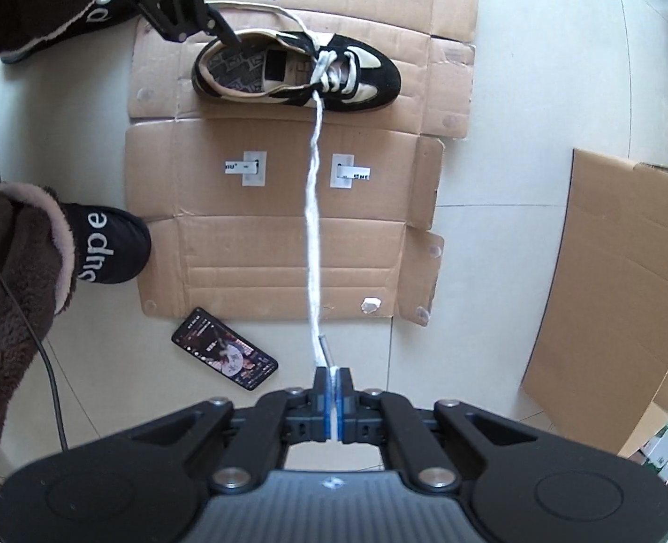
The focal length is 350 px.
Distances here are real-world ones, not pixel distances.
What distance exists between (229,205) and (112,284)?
0.22m

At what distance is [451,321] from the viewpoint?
0.60 m

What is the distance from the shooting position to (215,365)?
0.52m

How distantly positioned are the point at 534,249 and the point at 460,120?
305 mm

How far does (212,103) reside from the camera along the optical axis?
38.1 centimetres

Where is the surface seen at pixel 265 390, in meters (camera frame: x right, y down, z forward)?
(-0.119, 0.204, 0.569)

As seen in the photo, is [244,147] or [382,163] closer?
[244,147]

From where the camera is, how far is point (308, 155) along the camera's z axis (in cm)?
43.5

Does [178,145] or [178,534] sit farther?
[178,145]

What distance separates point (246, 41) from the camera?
31.9cm

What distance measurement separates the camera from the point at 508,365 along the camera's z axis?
27.31 inches

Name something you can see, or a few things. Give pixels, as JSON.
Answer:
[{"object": "lace", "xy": [313, 211]}]

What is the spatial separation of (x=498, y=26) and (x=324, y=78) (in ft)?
1.11

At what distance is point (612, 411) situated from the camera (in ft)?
1.43

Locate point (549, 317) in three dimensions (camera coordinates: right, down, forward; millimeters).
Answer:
(454, 91, 631)

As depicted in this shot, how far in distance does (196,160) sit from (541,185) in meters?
0.56

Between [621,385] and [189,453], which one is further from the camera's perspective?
[621,385]

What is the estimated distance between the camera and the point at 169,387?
0.53 metres
